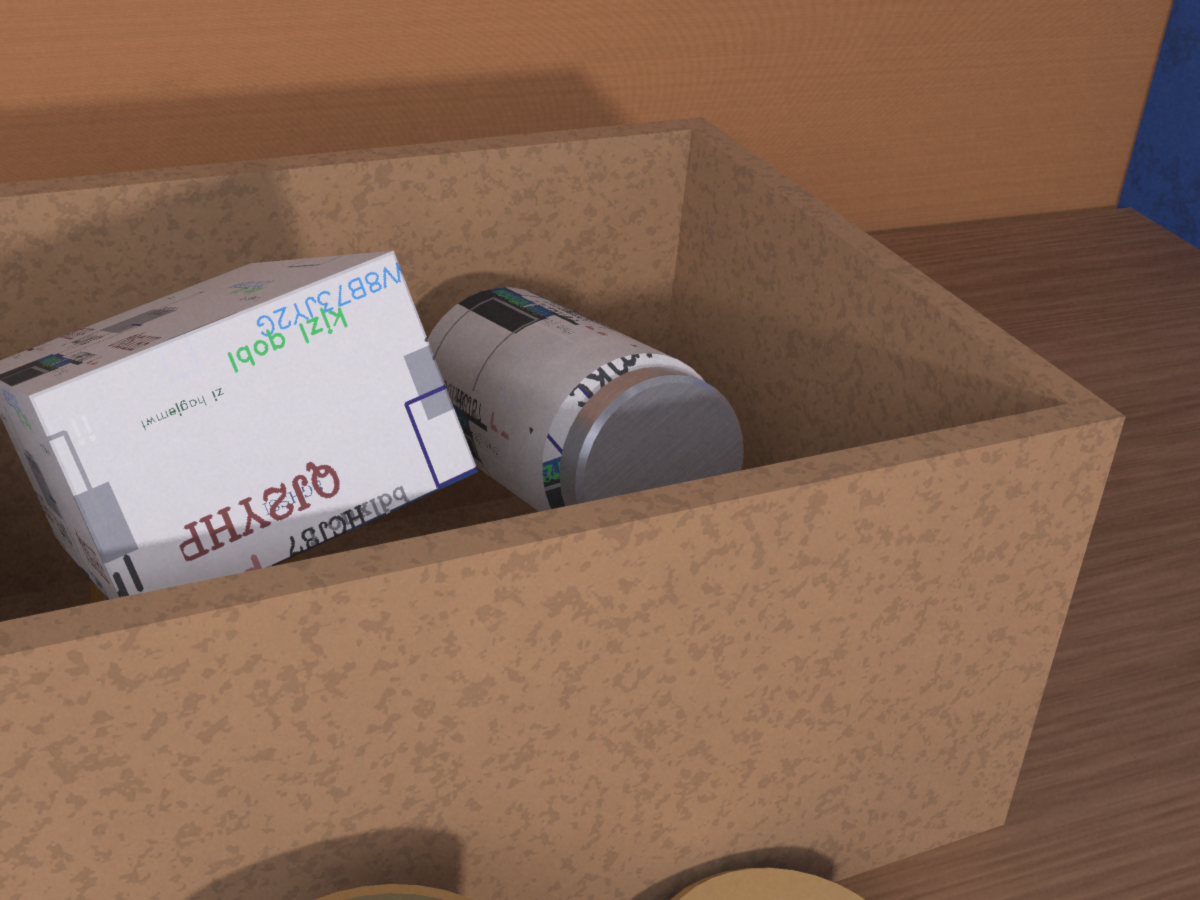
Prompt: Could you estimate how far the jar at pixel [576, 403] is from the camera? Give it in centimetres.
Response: Around 52.1 cm

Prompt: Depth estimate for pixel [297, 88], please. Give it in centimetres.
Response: Around 83.4 cm

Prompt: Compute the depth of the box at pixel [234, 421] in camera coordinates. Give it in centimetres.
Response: Around 41.4 cm

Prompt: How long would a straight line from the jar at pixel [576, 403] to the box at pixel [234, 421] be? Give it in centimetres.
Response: Around 13.8 cm

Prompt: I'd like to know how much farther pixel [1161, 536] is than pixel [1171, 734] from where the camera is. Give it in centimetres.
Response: Around 12.1 cm

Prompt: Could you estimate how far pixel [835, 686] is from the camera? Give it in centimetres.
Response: Around 49.0 cm

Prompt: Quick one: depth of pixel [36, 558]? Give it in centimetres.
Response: Around 63.0 cm

